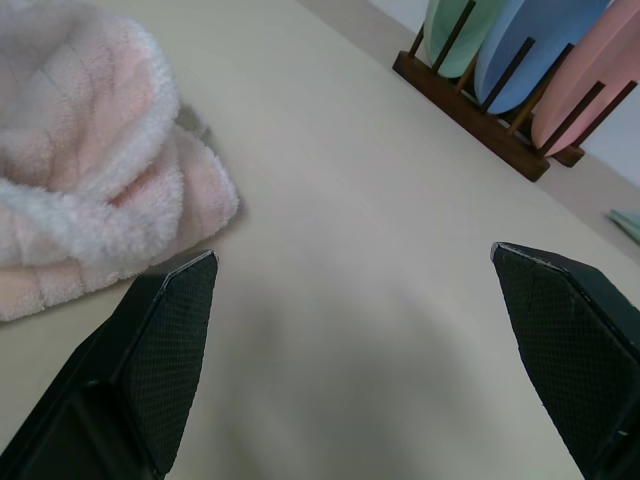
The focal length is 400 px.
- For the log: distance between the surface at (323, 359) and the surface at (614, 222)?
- 35.7 cm
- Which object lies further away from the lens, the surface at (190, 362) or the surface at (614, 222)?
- the surface at (614, 222)
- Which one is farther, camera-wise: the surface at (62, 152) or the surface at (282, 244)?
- the surface at (282, 244)
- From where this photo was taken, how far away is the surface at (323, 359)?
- 16.0 cm
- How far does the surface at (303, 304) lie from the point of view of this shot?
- 17.5 cm
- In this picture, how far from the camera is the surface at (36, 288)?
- 13.2 cm
